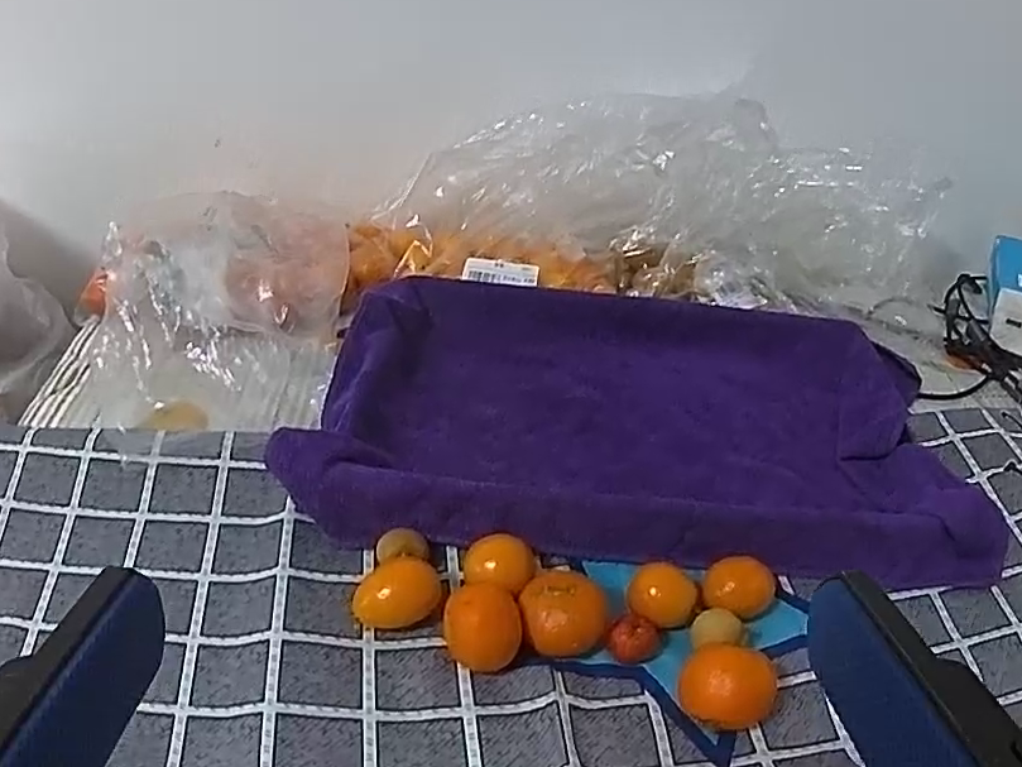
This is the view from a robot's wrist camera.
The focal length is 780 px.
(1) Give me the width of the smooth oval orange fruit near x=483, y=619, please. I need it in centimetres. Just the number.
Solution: 3.4
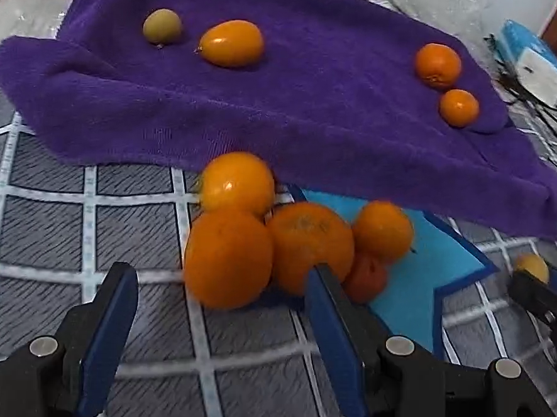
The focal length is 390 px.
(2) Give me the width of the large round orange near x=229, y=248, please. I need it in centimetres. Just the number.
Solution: 3.3
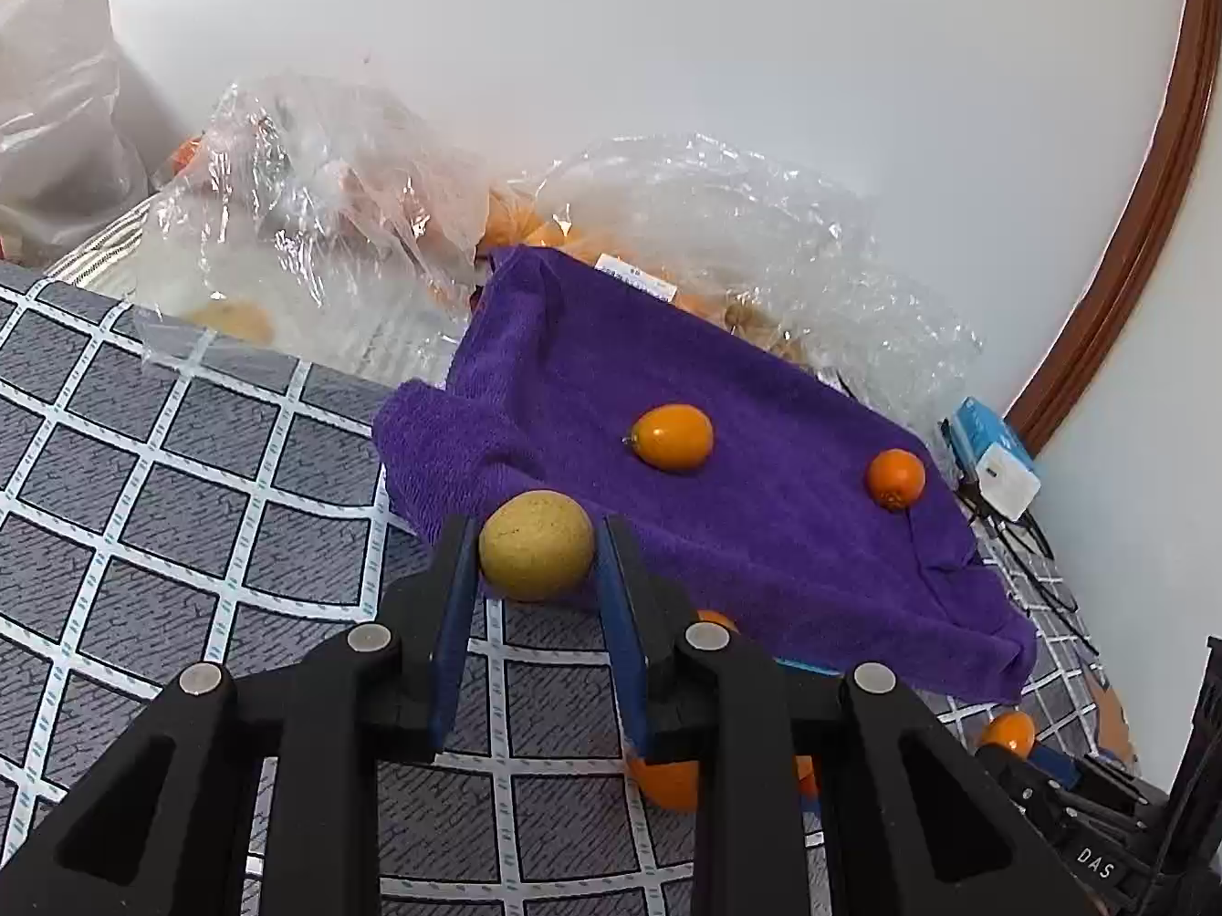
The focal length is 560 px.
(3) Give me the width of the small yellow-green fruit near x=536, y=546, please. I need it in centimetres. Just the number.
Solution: 2.3
